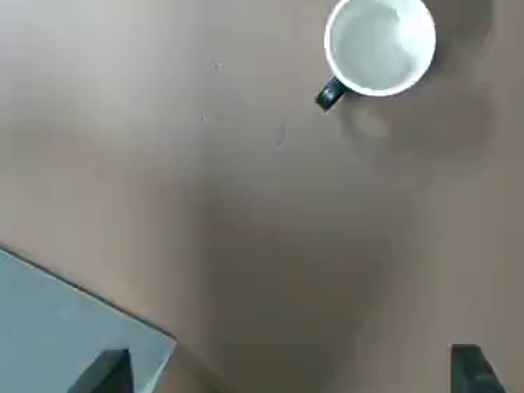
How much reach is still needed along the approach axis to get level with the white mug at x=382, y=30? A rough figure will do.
16 inches
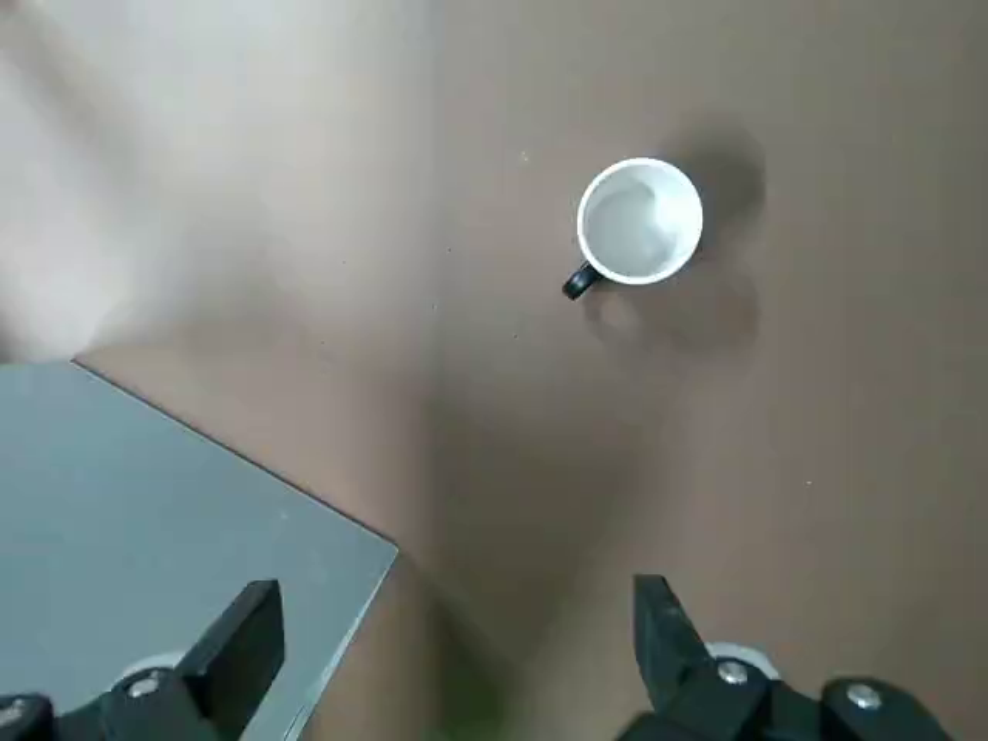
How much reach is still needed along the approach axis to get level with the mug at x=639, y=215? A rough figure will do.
16 inches
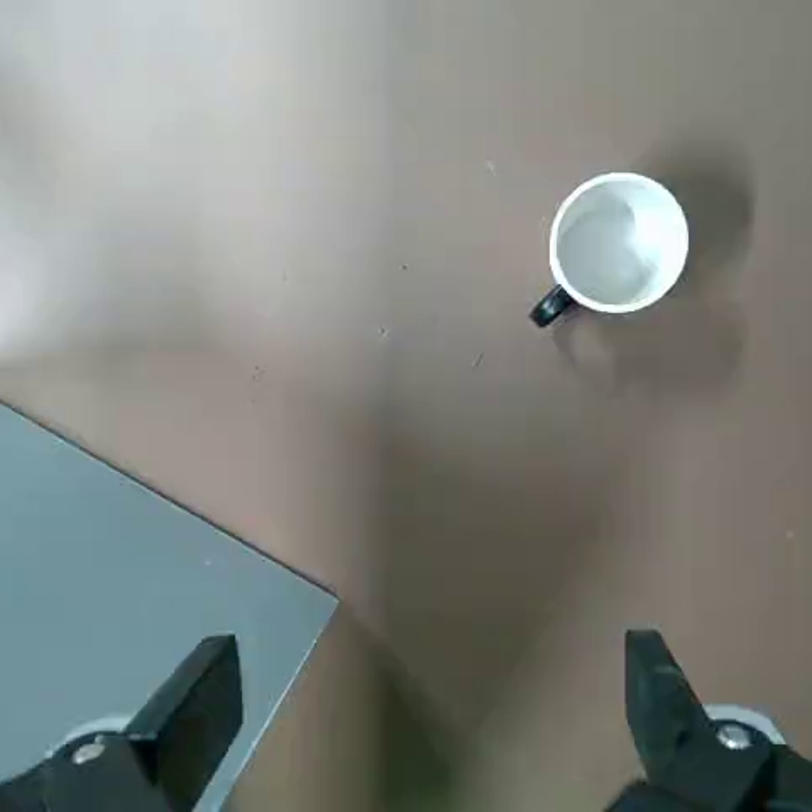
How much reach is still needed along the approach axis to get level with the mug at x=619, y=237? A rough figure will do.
16 inches
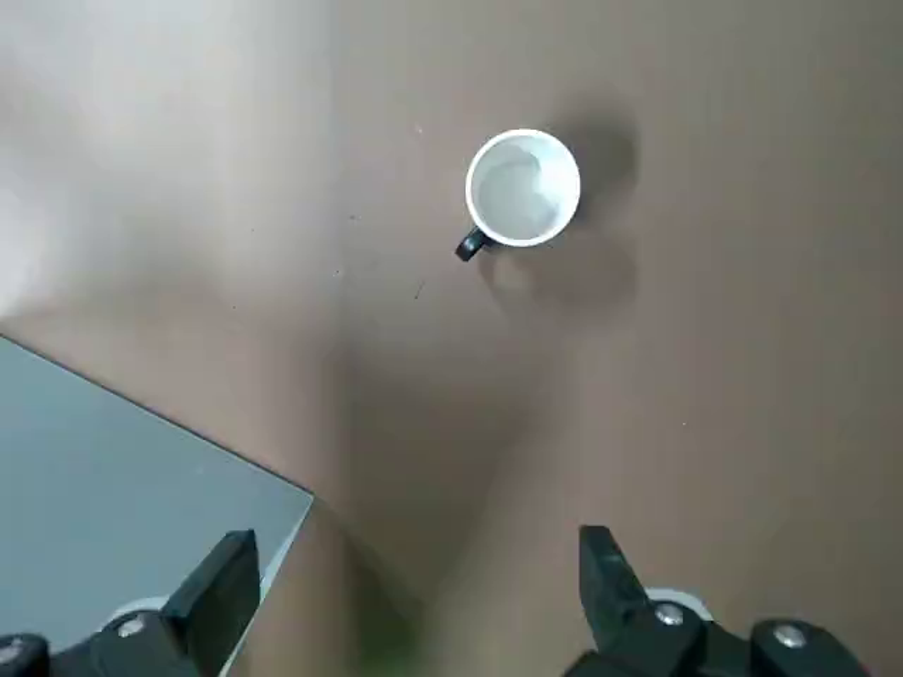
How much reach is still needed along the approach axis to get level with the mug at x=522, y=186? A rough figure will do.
16 inches
